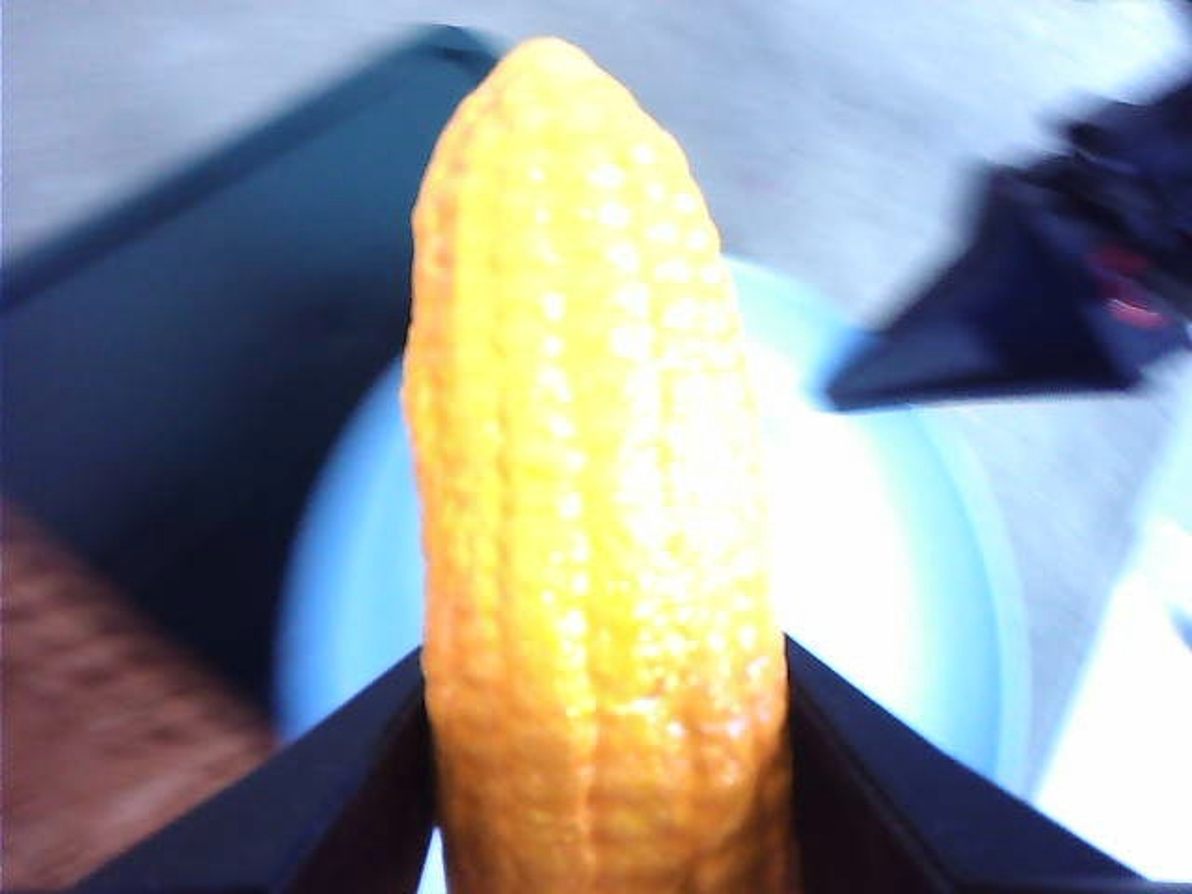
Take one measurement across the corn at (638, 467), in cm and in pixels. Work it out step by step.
Real size ≈ 3.8 cm
Edges: (419, 484), (760, 458)
Size in the image = √((760 − 419)² + (484 − 458)²) = 342 px
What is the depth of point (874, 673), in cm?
29.5
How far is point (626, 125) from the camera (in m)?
0.098
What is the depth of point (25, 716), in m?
0.192
